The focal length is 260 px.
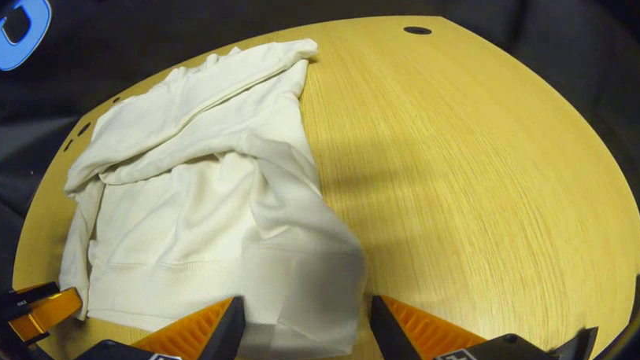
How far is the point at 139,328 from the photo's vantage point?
13.4cm

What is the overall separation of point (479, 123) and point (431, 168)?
95 mm

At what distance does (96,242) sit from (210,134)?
7.68 inches

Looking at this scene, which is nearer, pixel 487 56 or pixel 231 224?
pixel 231 224

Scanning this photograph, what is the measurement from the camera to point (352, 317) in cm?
12.8

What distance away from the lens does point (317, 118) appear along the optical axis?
0.865ft

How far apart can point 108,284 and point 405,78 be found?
427 mm

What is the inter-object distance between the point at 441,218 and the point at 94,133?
53.3 centimetres

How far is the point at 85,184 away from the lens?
0.225 m

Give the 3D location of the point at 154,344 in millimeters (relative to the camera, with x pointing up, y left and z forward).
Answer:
(-82, 71, 70)

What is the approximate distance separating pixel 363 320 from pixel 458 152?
0.175 metres

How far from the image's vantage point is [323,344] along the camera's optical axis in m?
0.119

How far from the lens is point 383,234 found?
171 millimetres

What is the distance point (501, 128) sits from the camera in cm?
21.3

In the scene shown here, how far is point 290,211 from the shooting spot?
0.532ft

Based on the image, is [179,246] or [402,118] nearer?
[179,246]

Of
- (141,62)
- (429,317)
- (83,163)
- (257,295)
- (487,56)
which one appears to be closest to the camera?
(429,317)

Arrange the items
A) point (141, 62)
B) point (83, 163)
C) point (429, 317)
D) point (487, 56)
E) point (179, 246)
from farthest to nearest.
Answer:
point (141, 62) > point (487, 56) > point (83, 163) > point (179, 246) > point (429, 317)

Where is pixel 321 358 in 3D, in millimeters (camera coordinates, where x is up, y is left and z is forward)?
(-123, -4, 119)

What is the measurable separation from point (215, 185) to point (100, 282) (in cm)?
17.2

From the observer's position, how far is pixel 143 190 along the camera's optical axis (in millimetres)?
229

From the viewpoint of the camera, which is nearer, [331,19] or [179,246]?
[179,246]

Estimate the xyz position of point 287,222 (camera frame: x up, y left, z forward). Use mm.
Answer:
(-31, 21, 161)
